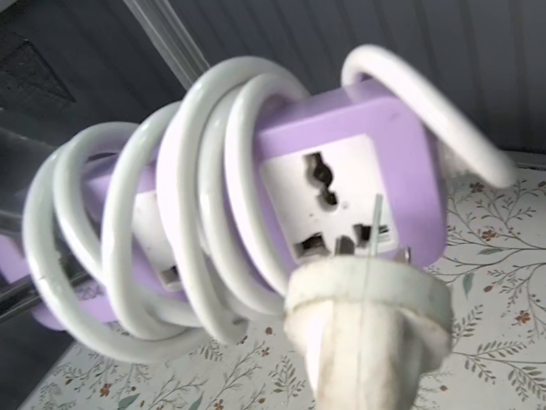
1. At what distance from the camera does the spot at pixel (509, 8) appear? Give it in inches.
Approximately 16.7 inches.
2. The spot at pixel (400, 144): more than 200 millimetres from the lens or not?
No.
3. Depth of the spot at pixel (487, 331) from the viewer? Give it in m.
The depth is 0.405 metres.
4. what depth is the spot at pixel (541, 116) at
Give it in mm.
The spot at pixel (541, 116) sits about 484 millimetres away.
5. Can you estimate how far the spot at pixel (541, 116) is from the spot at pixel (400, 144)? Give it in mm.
About 489 millimetres.
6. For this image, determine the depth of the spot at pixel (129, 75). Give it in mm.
About 813 millimetres from the camera.
